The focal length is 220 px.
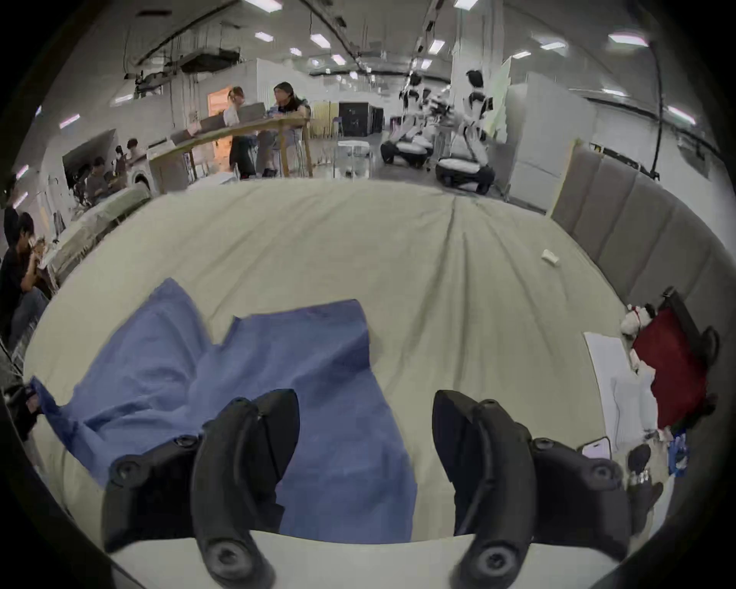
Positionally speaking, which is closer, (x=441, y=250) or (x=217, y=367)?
(x=217, y=367)

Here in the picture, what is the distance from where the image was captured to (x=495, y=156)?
241.6 centimetres

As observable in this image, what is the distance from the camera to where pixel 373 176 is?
2418mm

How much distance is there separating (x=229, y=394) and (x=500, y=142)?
3490 millimetres

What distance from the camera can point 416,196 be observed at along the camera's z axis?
0.601m

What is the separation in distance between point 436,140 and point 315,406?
383.1cm

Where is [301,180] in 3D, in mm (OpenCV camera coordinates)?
(-243, -416, 701)

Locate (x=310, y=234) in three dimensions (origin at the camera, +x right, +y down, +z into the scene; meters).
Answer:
(-0.113, -0.118, 0.409)

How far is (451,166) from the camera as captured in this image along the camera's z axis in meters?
2.095

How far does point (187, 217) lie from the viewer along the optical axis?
50.3 centimetres

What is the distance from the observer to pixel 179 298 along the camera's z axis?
10.12 inches

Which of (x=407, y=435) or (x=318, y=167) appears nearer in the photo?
(x=407, y=435)

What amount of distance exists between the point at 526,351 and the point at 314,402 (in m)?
0.270

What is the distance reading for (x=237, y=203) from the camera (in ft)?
1.810

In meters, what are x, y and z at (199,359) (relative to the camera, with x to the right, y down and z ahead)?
(-0.200, 0.077, 0.201)

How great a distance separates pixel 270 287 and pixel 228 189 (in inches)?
26.57

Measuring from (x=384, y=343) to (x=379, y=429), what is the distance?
3.91 inches

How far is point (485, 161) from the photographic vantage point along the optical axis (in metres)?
2.026

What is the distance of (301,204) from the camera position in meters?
0.523

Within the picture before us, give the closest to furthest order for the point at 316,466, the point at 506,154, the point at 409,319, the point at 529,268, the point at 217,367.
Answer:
the point at 316,466, the point at 217,367, the point at 409,319, the point at 529,268, the point at 506,154

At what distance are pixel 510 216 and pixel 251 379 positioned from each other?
30.63 inches

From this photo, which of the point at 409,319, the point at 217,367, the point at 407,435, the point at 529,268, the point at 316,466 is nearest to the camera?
the point at 316,466

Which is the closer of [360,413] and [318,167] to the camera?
[360,413]
